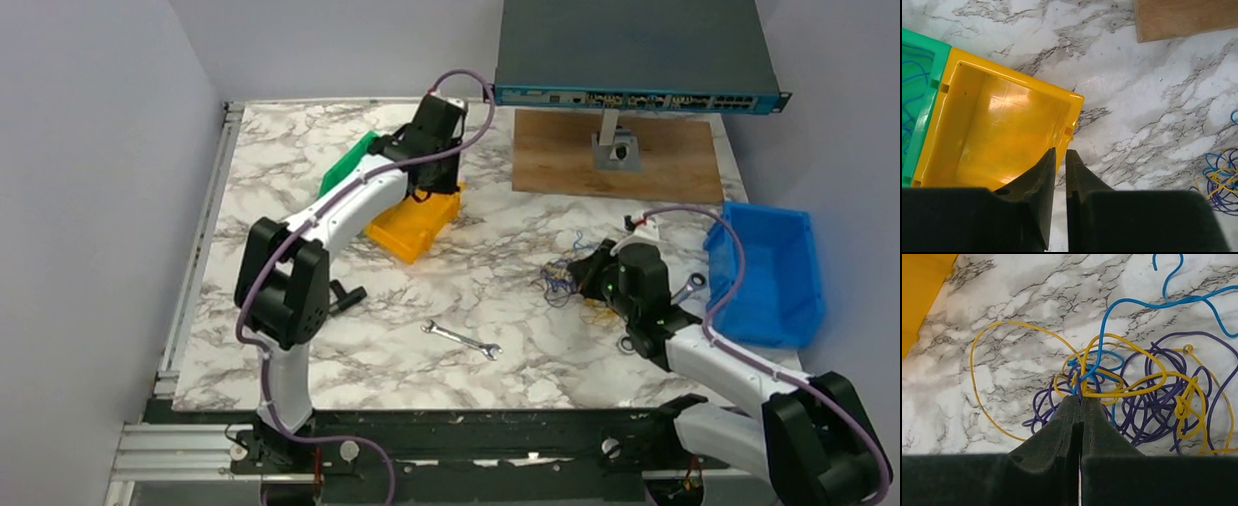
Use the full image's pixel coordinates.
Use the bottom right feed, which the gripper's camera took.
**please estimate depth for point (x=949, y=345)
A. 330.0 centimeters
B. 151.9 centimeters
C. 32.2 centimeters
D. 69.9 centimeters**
C.

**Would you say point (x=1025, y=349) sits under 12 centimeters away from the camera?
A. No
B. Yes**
A.

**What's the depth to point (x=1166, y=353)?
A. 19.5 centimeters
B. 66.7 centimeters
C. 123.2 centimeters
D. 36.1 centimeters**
A.

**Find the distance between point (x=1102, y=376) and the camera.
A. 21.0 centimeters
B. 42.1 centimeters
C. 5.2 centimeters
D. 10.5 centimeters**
A.

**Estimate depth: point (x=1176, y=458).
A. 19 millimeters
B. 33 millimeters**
B.

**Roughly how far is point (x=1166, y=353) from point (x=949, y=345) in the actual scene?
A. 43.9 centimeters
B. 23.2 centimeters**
B.

